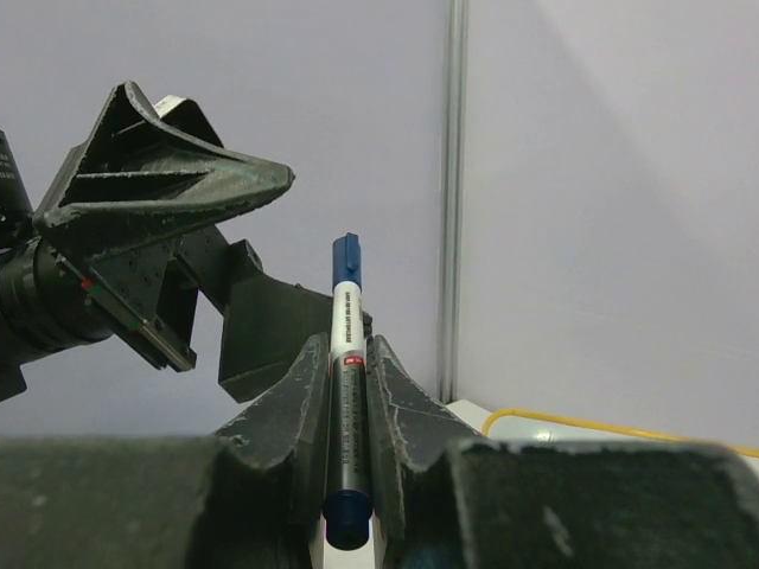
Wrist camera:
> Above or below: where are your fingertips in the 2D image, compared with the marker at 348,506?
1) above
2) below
1
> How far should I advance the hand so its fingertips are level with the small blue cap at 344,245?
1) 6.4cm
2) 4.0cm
1
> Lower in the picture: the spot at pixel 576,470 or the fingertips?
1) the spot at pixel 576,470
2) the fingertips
1
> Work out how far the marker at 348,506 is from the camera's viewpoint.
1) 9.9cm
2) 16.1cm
1
